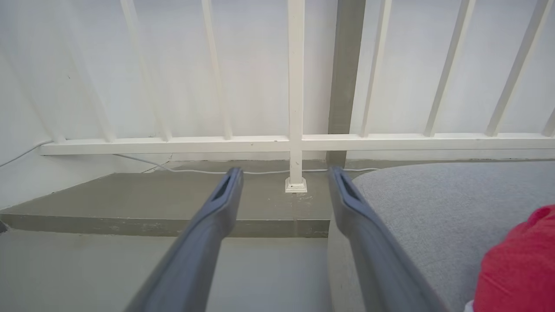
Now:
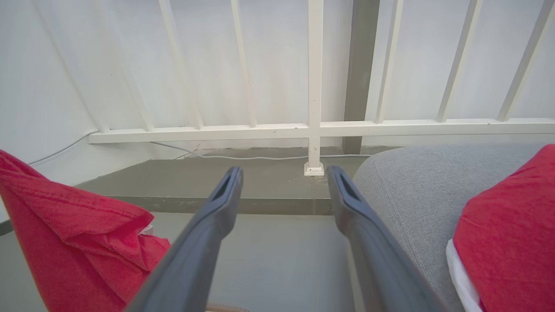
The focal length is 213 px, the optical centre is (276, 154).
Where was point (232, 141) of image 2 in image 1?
[208, 153]
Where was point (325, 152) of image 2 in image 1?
[308, 166]
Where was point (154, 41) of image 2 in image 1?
[121, 43]
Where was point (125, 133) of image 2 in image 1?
[82, 144]
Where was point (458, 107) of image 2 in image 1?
[444, 120]
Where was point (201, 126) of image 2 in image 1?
[169, 138]
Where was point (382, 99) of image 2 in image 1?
[368, 111]
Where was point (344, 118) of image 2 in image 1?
[328, 130]
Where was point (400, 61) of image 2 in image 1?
[385, 72]
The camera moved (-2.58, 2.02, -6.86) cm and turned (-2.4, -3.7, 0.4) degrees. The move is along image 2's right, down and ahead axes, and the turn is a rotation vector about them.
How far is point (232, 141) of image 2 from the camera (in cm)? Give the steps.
Match in image 1: (208, 153)
Lens distortion: small
Without the rotation = (208, 153) rotated by (2.4, 3.7, -0.4) degrees = (223, 145)
Parallax in x = 223 - 232 = -9 px, too small to triangulate
Estimated depth ≈ 101.6 cm
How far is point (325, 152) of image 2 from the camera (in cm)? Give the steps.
Match in image 1: (308, 166)
Lens distortion: small
Without the rotation = (308, 166) rotated by (2.4, 3.7, -0.4) degrees = (322, 157)
Parallax in y = 157 - 152 = 5 px, too small to triangulate
Estimated depth ≈ 93.0 cm
